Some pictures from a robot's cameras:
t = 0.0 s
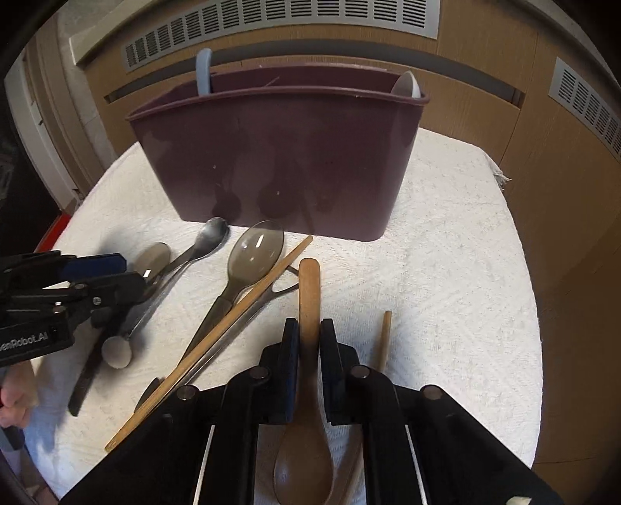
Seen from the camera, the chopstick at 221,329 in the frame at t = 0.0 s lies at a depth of 11.5 centimetres.
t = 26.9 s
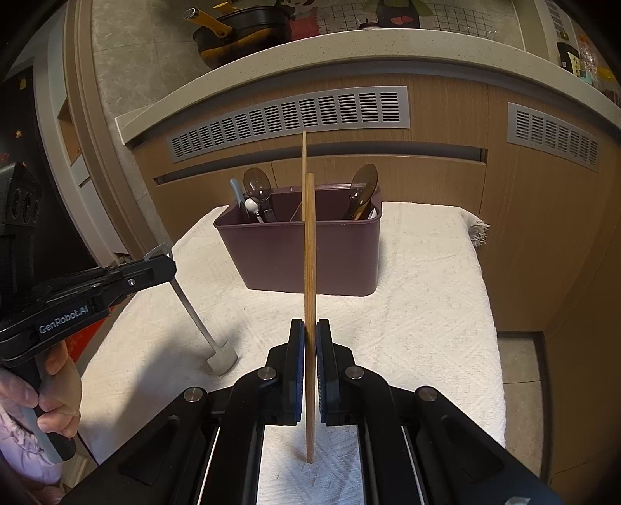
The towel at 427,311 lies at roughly 22.1 centimetres from the camera.
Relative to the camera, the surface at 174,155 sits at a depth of 48.6 centimetres.
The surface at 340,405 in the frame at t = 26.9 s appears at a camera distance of 6.7 centimetres.
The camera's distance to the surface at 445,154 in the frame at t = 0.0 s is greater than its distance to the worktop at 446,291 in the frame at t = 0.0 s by 9.3 centimetres.
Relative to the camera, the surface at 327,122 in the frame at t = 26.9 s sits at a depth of 35.3 centimetres.
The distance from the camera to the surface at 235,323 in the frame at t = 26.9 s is 26.2 centimetres.
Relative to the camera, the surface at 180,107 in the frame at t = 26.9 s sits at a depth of 37.2 centimetres.
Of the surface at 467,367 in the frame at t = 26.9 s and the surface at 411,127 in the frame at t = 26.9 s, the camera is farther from the surface at 411,127 in the frame at t = 26.9 s.
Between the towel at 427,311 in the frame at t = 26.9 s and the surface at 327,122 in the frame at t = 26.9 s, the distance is 32.8 centimetres.
